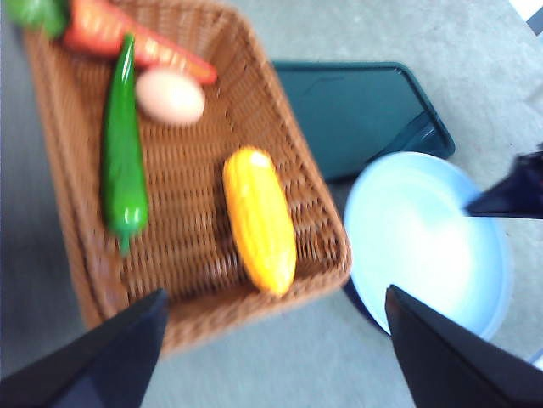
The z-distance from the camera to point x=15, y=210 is 28.6 cm.
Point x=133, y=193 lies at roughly 28.1 cm from the camera.
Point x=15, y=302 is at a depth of 26.1 cm.
